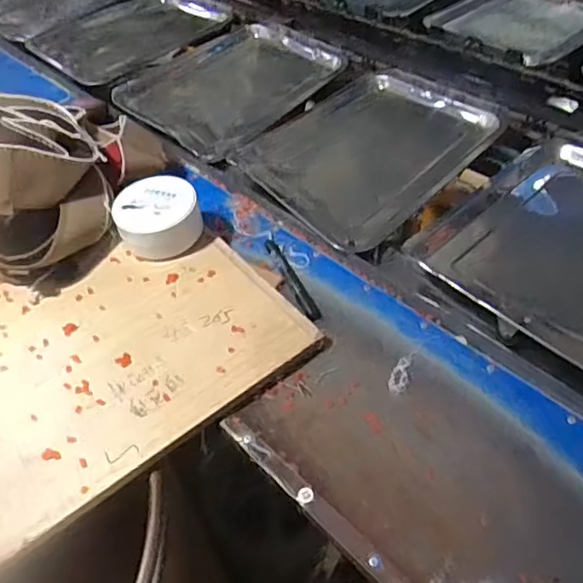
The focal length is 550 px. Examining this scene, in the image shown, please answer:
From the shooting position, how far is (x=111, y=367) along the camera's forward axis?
588mm

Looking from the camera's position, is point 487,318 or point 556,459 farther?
point 487,318

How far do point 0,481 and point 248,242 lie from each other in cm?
38.8

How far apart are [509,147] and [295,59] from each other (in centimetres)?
44.6

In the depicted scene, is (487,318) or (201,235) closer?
(487,318)

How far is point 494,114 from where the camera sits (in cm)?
82.2

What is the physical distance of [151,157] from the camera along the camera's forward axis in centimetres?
79.2

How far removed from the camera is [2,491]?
0.505 meters

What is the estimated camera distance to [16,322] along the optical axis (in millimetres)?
634

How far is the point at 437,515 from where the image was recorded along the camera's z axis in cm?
48.4

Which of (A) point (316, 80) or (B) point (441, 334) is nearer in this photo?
(B) point (441, 334)

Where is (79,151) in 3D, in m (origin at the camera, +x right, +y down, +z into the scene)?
(-0.279, -0.185, 0.728)

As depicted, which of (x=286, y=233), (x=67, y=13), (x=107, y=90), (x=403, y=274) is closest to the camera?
(x=403, y=274)

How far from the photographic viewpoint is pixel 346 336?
2.045 ft

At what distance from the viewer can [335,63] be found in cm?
99.7

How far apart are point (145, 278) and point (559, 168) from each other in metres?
0.579

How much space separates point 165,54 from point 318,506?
974mm

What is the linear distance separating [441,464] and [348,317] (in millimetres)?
195

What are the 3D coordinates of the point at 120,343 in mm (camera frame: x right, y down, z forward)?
(-187, 57, 607)

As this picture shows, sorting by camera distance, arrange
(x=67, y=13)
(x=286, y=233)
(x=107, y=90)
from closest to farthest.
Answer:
(x=286, y=233)
(x=107, y=90)
(x=67, y=13)

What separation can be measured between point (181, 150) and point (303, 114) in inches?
8.33

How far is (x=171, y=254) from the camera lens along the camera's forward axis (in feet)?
2.268

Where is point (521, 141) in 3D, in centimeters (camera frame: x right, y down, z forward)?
(36.0, -23.6, 86.4)
